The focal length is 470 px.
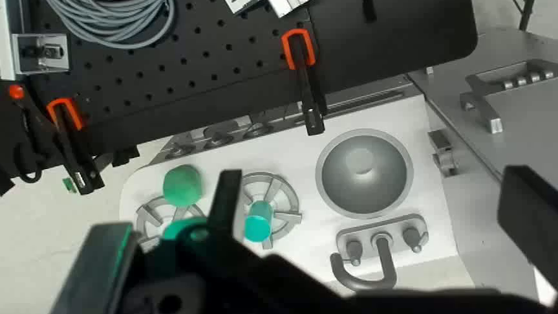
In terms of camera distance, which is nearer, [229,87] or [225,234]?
[225,234]

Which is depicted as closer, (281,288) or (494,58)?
(281,288)

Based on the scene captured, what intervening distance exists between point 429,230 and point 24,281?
4.423 feet

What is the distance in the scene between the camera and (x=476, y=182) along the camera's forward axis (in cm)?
55.9

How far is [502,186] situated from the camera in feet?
0.529

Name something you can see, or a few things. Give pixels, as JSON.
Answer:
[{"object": "coiled grey cable", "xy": [115, 24]}]

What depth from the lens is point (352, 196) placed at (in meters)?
0.842

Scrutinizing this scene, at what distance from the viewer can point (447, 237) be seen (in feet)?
2.762

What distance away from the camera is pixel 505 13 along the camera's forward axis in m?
1.150

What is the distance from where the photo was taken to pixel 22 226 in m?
1.503

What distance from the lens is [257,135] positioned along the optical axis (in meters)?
0.822

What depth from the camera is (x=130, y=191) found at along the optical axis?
2.860 feet

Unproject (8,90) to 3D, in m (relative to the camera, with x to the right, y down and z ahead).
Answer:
(-0.305, -0.076, 0.542)

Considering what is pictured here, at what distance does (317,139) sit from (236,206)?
2.226 ft

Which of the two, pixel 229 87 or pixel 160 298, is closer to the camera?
pixel 160 298

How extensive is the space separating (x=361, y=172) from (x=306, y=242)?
171 mm

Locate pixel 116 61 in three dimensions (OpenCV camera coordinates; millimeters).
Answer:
(-180, -107, 529)

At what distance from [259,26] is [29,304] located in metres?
1.515
